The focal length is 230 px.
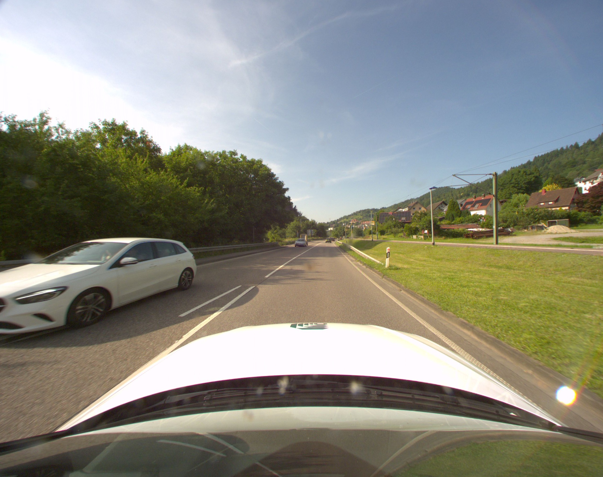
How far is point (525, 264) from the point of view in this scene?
31.9 ft

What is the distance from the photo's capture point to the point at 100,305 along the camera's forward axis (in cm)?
427

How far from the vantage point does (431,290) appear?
5.93 metres

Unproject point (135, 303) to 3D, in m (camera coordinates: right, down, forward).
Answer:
(-3.68, 1.42, 4.89)

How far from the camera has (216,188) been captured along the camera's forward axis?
25359 mm

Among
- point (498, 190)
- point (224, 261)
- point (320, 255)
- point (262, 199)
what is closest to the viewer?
point (224, 261)

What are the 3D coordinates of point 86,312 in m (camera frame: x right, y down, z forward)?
(-4.00, 1.36, 4.12)

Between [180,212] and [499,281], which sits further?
[180,212]

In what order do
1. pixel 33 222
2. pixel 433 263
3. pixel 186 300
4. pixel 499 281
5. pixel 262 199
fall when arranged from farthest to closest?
pixel 262 199
pixel 433 263
pixel 33 222
pixel 499 281
pixel 186 300

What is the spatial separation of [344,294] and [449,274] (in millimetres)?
4643

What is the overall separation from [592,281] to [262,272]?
11358 millimetres

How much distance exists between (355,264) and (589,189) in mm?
86277

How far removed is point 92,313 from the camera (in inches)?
167

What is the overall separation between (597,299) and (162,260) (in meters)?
9.92

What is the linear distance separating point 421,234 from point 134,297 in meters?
53.5

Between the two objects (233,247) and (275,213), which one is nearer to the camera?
(233,247)

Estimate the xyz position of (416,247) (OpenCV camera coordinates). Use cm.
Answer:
(942, 87, 1918)

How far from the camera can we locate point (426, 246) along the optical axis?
721 inches

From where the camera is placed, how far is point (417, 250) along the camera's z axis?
18.3m

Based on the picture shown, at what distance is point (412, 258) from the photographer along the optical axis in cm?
1603

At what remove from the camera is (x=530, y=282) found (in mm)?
6937

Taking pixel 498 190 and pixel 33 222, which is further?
pixel 498 190

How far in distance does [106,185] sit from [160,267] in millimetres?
6661
